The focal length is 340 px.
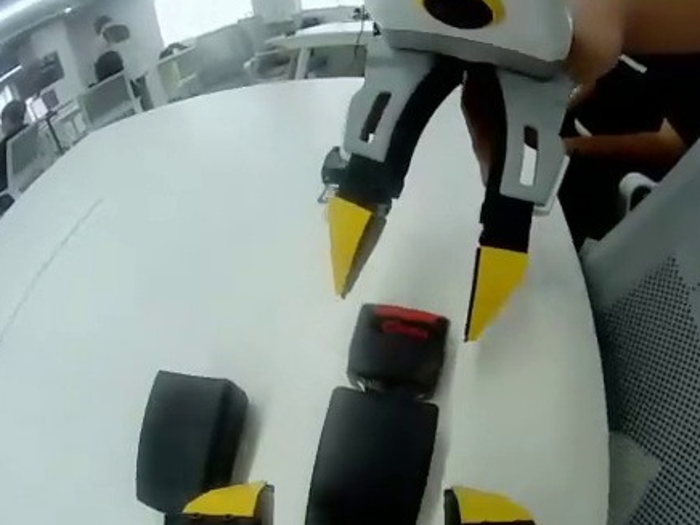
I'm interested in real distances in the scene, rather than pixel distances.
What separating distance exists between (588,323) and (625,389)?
0.182ft

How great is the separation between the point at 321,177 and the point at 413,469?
0.908 feet

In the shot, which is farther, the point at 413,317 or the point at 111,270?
the point at 111,270

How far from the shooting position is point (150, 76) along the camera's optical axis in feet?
8.054

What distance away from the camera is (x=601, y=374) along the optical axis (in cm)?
16.8

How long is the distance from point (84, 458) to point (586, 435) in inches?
12.54

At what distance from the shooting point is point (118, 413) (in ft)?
0.557

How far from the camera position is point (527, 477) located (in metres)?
0.132

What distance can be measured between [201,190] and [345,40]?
1.888m

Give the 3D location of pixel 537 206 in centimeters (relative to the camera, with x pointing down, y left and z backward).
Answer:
(-2.8, -8.1, -13.3)

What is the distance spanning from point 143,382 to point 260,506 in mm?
152

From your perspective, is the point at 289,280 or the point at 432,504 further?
the point at 289,280

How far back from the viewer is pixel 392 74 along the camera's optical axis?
14.9 centimetres

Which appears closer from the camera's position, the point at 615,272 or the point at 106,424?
the point at 106,424

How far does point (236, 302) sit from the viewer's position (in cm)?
22.7

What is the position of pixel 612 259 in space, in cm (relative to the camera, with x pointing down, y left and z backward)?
(-1.3, -20.5, -21.0)

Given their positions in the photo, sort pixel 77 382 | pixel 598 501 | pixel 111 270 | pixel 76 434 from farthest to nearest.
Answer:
pixel 111 270
pixel 77 382
pixel 76 434
pixel 598 501

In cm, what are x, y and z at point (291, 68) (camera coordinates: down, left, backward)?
(-140.9, 40.7, -213.1)

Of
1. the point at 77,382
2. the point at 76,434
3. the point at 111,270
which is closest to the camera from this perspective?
the point at 76,434

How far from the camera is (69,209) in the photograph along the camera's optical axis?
394 millimetres

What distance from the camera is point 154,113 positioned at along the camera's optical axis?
2.292 ft

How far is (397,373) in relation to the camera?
15.6cm

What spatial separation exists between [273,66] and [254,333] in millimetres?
2486
